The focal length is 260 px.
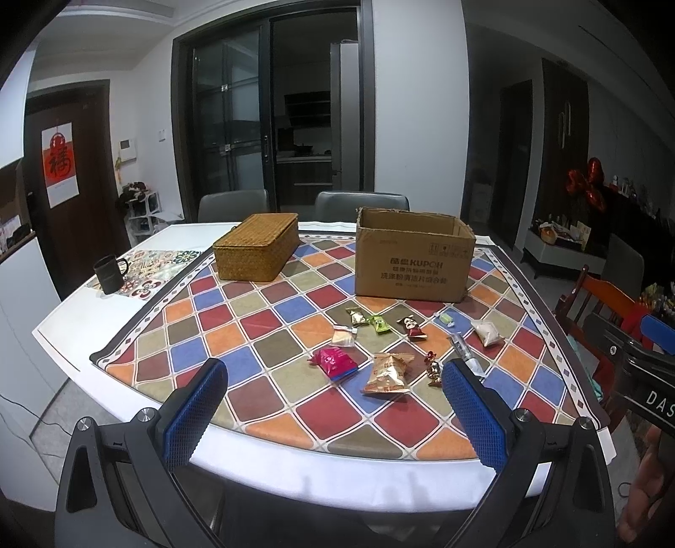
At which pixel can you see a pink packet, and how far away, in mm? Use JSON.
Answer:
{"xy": [333, 363], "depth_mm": 348}

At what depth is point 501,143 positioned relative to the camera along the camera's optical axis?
260.7 centimetres

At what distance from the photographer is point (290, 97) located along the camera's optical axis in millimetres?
2964

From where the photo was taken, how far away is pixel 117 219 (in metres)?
1.61

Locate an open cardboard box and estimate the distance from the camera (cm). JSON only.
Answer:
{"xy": [411, 261], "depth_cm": 47.4}

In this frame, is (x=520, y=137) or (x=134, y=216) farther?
(x=520, y=137)

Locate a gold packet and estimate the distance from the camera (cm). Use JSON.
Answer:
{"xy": [389, 373], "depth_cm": 32.9}

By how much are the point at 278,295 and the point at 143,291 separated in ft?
1.34

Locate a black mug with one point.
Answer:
[109, 275]

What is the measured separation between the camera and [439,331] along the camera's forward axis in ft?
1.45

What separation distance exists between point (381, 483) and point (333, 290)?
0.40m

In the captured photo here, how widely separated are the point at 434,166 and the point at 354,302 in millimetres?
1323

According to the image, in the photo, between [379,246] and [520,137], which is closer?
[379,246]

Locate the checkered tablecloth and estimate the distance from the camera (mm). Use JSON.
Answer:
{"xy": [262, 337], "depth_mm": 438}

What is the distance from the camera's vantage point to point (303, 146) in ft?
11.42

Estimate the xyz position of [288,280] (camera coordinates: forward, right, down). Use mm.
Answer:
(603, -107, -13)

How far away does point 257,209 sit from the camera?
3.563 ft

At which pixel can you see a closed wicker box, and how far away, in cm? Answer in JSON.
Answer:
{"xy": [257, 251], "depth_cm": 56.0}

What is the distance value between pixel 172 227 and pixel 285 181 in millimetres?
2765

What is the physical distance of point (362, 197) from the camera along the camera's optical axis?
3.128 ft

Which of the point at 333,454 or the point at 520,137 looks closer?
the point at 333,454

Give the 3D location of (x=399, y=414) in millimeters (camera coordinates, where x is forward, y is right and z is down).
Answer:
(307, 87, 169)

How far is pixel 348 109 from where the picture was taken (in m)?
1.45
